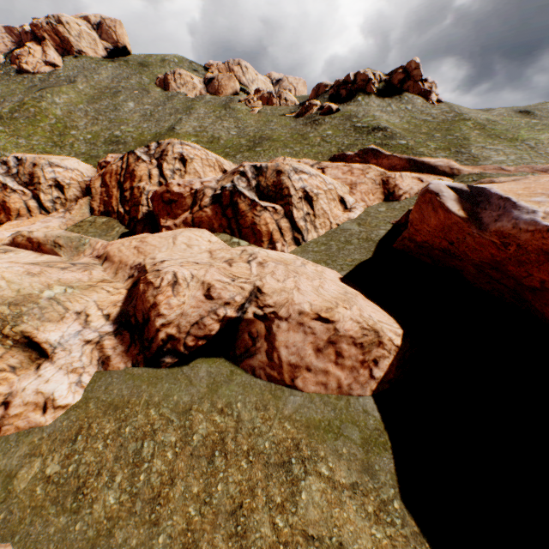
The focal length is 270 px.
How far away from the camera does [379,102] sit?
5966 cm

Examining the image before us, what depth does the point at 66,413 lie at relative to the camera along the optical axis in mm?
12414

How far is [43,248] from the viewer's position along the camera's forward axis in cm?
2355

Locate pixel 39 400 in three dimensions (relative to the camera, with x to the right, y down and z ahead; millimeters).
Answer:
(-10723, 5723, 12500)

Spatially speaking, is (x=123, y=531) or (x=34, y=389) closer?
(x=123, y=531)

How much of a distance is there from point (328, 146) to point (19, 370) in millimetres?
48197

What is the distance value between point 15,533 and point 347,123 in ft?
207

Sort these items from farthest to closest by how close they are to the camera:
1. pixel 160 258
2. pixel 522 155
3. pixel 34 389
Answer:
pixel 522 155
pixel 160 258
pixel 34 389

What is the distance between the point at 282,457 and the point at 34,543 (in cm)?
852

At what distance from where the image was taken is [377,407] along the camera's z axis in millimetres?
11602

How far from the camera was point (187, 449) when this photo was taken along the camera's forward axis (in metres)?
10.9

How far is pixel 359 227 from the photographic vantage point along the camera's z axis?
81.9ft

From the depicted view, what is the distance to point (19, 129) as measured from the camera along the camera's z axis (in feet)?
178

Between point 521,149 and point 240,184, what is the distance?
3771 centimetres

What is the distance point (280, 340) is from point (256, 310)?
1.92 m

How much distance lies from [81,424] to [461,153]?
47.1 metres

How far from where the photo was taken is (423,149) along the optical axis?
39.6 metres

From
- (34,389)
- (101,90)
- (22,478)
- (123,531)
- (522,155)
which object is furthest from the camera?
(101,90)

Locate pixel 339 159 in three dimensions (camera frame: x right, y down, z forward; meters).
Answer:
(9.51, -16.94, 40.31)

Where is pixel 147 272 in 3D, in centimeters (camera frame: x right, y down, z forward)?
(-757, -13, 1631)

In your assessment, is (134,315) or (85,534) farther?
(134,315)

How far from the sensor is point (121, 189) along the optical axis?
102 feet

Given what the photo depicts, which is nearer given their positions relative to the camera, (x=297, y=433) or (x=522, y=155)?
(x=297, y=433)
